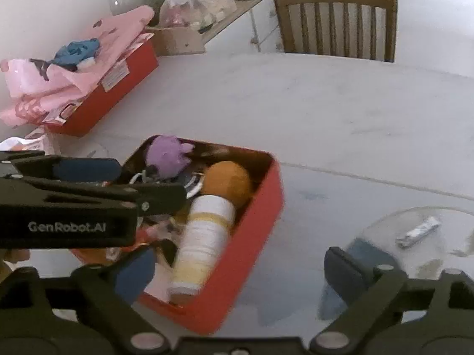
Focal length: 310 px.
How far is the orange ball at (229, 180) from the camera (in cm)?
32.6
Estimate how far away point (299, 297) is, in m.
0.272
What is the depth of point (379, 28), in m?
0.949
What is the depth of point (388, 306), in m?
0.069
